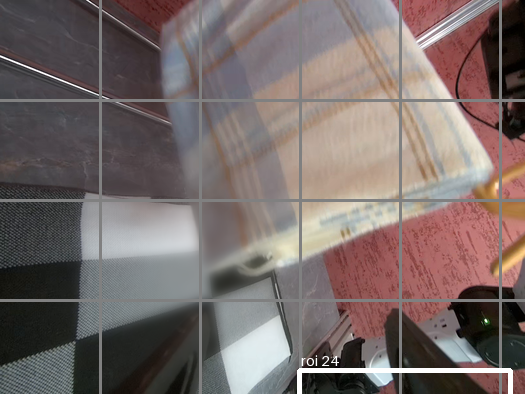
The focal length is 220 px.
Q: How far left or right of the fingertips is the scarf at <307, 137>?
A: 0.008 metres to the right.
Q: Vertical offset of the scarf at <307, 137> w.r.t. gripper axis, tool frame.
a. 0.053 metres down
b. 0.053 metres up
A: b
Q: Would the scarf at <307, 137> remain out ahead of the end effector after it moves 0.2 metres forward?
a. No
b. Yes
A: a
